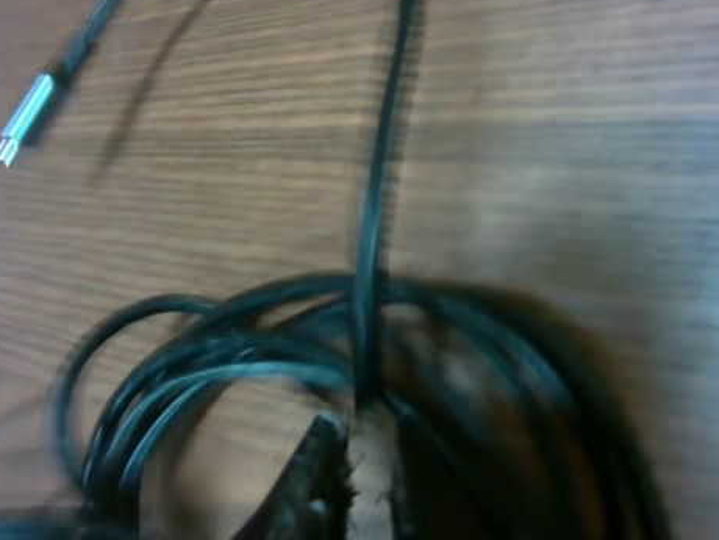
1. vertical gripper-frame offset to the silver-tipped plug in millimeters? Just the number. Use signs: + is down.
-38
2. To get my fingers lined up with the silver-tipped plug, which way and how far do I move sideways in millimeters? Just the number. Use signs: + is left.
+139
